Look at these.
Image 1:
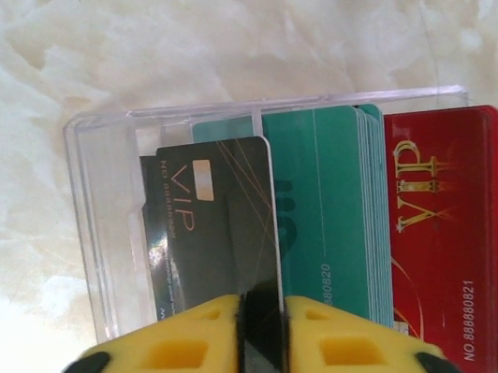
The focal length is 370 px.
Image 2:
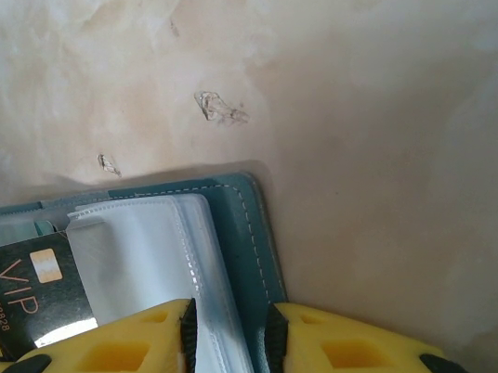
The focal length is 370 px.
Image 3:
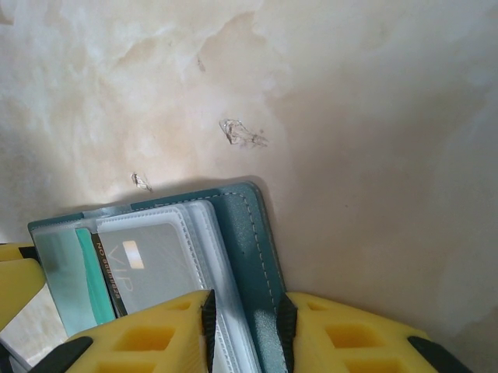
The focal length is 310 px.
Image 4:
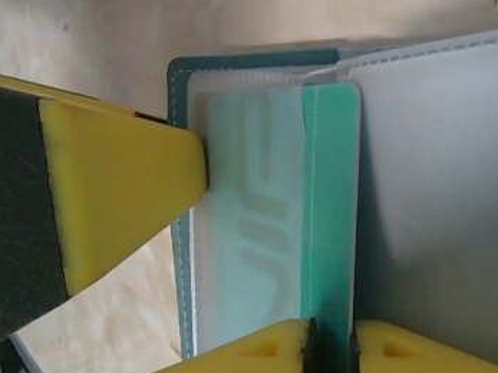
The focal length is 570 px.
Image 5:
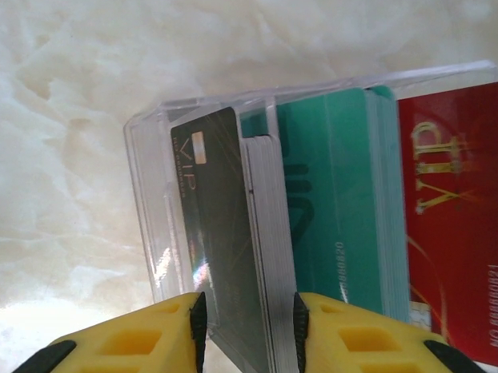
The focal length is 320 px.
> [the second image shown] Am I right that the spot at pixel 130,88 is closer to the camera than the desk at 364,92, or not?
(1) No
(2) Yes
1
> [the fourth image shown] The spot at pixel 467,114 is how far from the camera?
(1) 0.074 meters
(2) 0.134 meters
1
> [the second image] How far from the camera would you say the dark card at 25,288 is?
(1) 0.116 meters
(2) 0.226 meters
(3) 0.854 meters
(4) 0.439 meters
1
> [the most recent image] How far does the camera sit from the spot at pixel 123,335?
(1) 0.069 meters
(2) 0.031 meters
1
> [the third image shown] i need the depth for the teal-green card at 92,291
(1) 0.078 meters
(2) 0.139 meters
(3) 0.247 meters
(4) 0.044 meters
2
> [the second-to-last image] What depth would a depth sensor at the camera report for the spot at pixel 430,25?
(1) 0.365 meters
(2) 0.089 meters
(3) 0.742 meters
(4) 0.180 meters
2
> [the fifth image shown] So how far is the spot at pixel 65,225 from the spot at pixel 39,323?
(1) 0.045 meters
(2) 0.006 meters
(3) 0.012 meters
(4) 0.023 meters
1
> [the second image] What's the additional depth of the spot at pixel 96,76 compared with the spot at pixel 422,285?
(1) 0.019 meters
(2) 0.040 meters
2
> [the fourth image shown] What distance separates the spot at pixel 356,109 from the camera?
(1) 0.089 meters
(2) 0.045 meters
1
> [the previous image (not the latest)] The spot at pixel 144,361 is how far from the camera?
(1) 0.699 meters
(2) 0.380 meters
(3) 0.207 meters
3
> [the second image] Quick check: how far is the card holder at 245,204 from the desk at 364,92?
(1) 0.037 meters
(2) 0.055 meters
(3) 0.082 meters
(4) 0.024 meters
1
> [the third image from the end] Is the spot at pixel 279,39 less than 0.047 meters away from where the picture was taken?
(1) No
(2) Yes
1
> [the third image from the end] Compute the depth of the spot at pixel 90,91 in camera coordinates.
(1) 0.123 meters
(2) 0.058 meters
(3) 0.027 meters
1
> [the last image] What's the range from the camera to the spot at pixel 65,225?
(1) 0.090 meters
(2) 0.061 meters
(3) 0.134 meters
3
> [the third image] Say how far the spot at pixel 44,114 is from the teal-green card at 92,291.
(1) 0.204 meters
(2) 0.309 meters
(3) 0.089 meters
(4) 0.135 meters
3
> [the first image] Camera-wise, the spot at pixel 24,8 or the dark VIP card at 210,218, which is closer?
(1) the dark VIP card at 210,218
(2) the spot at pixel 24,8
1
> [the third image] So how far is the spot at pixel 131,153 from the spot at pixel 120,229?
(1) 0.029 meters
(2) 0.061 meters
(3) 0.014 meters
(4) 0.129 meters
1
